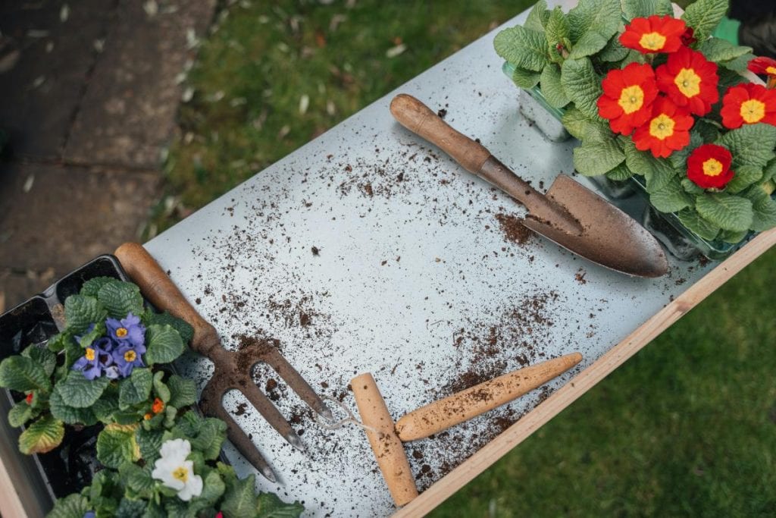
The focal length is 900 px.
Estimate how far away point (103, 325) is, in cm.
77.0
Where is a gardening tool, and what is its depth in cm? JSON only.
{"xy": [553, 208], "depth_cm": 88.2}
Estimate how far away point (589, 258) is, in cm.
87.2
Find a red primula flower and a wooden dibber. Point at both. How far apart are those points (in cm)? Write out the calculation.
Red primula flower: pixel (627, 97), depth ≈ 76.2 cm
Wooden dibber: pixel (480, 397), depth ≈ 83.9 cm
Offset across the image ≈ 28.9 cm
Depth offset = 83.9 - 76.2 = 7.7 cm
Straight-line distance = √(offset across the image² + depth offset²) = √(28.9² + 7.7²) = 29.9 cm
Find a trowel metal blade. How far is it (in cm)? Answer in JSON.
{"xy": [602, 231], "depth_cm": 87.0}
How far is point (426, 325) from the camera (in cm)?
87.7
